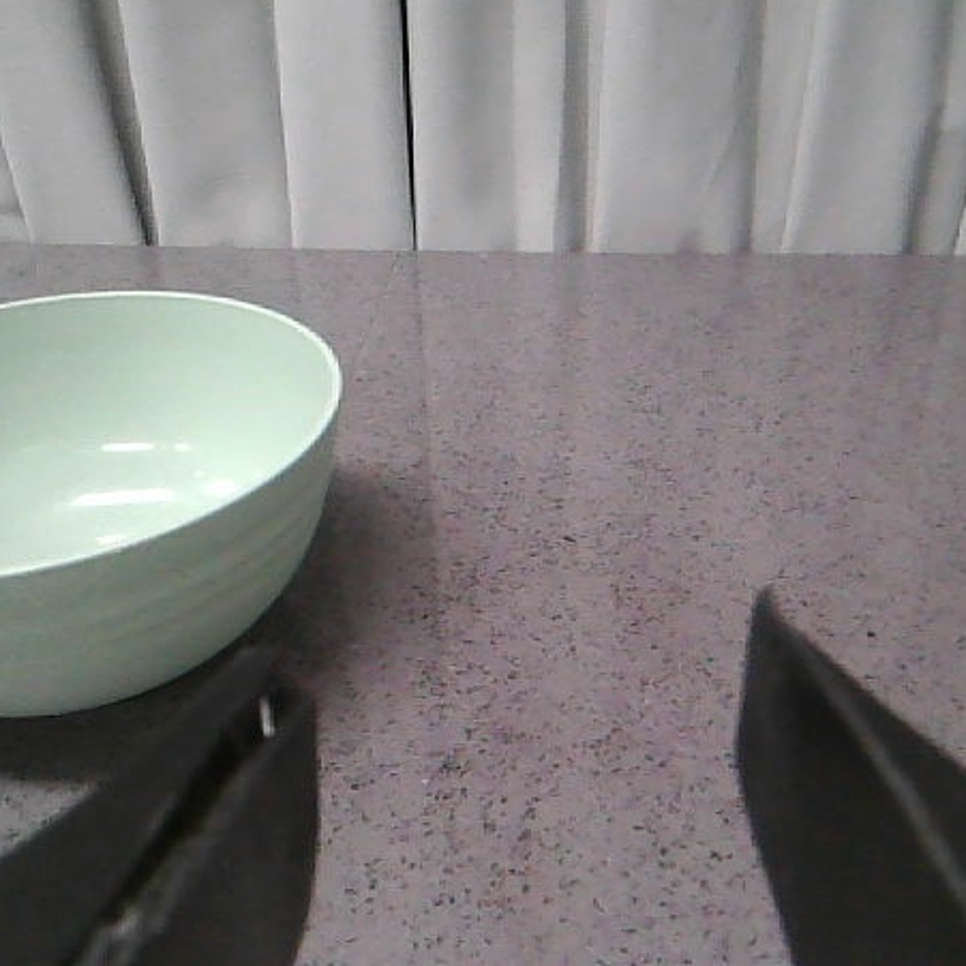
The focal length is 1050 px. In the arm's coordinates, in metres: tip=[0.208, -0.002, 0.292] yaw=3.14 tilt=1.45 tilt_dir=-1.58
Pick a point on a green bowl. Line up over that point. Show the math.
Green bowl: at (76, 483)
Going straight down, the gripper lands: below the image
Offset right in the image ≈ -0.188 m
Offset up in the image ≈ 0.301 m
Image right, in the arm's axes = (cos(yaw), sin(yaw)) = (cos(3.14), sin(3.14)) = (-1.000, 0.002)
Image up, in the arm's axes = (-sin(yaw), cos(yaw)) = (-0.002, -1.000)
Move = offset right × image right + offset up × image up = -0.188 × (-1.000, 0.002) + 0.301 × (-0.002, -1.000) = (0.187, -0.301) m
Goal = tip + move = (0.208, -0.002) + (0.187, -0.301) = (0.395, -0.303) m
Length of the move = √(0.187² + (-0.301)²) = 0.354 m
Lined up already (within 0.02 m)? 0.354 ≥ 0.02, so no
